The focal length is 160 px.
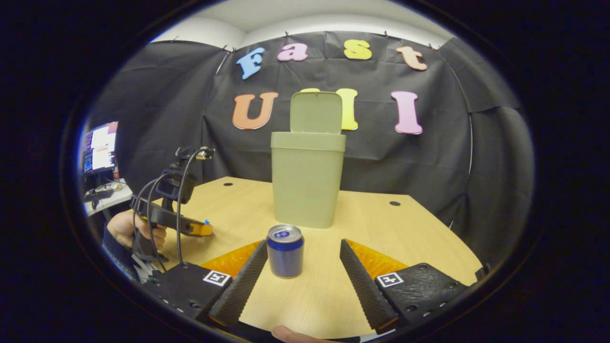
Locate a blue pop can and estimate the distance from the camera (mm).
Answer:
(285, 251), 204 mm

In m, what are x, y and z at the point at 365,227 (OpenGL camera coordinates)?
(0.182, -0.179, -0.422)

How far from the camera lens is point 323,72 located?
0.740m

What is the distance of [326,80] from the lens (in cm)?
75.1

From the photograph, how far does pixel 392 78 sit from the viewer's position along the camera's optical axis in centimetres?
60.5

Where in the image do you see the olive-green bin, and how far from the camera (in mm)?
(307, 186), 392 mm

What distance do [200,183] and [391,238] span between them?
1160mm

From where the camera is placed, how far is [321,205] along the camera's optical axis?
15.94 inches

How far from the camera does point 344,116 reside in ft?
2.509

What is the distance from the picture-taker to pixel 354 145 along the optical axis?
0.768 m

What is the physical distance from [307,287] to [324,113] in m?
0.575

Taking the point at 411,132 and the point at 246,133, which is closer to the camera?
the point at 411,132

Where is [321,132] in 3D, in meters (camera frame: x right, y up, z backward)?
(0.055, 0.182, -0.528)

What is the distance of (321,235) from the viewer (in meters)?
0.386

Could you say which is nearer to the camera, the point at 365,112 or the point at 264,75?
the point at 365,112

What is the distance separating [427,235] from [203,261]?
0.609 m

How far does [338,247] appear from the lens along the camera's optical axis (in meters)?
0.331

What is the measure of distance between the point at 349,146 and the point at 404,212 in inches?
18.67

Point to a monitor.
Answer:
[100,147]
